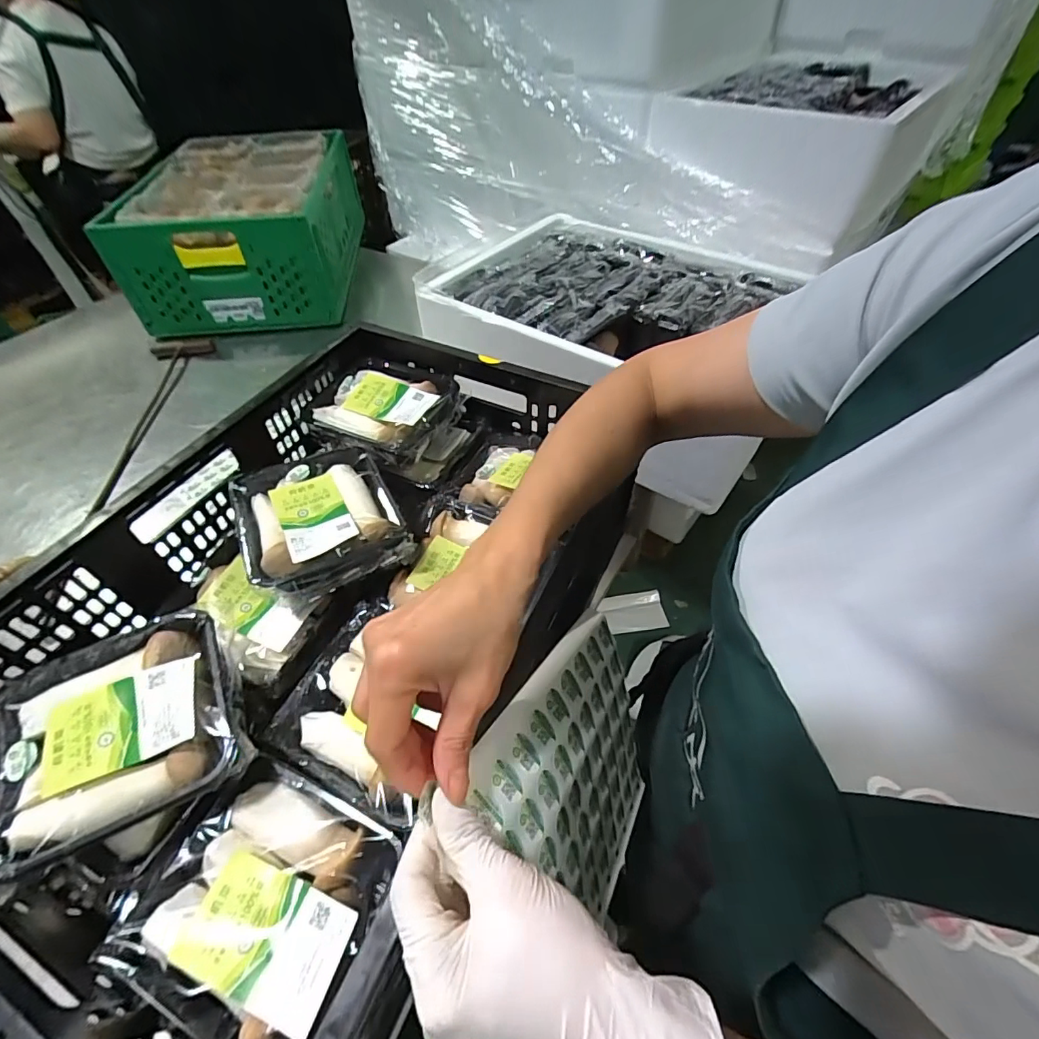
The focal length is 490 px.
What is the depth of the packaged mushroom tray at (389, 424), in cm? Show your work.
Edge pixels: (317, 401), (459, 458)
Physical span: about 18.3 cm
Span in the image = sqrt((459 - 317)^2 + (458 - 401)^2) = 153 px
Distance = focal length * physical span / span in the image = 490 * 18.3 / 153 = 58.6 cm
